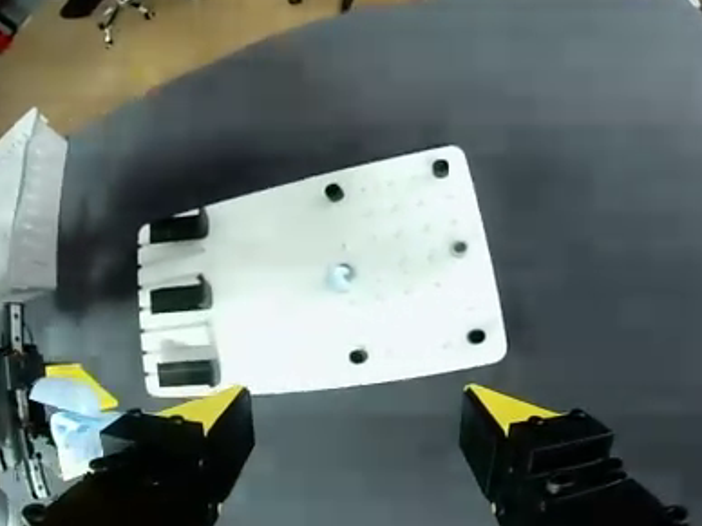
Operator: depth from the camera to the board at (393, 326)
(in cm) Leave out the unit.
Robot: 25.8
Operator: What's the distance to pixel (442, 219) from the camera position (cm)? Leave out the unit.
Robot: 26.3
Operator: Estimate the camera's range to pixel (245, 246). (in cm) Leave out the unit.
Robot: 29.6
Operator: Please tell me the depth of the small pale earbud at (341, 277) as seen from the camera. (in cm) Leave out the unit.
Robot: 26.6
